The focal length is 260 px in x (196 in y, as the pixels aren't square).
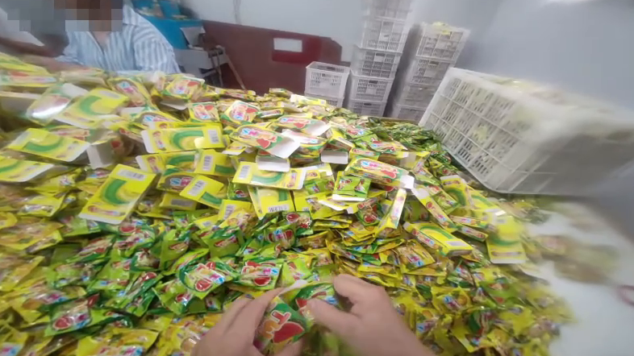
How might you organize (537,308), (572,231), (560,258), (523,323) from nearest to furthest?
(523,323) → (537,308) → (560,258) → (572,231)

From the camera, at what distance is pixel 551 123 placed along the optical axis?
542 millimetres

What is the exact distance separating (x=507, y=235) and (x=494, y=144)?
382 mm

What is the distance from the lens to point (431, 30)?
2132 millimetres

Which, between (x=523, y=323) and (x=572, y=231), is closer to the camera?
(x=523, y=323)

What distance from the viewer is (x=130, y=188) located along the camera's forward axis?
1.558 ft

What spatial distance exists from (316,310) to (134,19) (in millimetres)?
1472

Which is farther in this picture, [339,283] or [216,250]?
[216,250]

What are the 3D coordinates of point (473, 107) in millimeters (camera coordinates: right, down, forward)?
(500, -301, 764)

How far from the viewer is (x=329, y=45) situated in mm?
3116

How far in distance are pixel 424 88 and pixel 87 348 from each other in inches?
121.57

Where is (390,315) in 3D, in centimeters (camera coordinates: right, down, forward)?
(7.2, 18.0, 23.8)

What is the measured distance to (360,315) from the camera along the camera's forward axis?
0.793 ft

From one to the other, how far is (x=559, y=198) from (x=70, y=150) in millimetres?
1249

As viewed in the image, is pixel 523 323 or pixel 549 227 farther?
pixel 549 227

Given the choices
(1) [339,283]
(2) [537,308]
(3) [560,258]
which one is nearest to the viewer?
(1) [339,283]

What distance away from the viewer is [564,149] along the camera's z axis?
22.16 inches

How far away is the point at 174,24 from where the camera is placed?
8.617 ft

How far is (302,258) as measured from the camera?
16.00 inches

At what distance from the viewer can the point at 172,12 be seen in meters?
2.60

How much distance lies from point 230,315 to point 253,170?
0.30 metres

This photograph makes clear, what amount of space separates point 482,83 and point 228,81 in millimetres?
3455

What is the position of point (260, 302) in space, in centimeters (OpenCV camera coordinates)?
(-5.7, 17.3, 27.1)
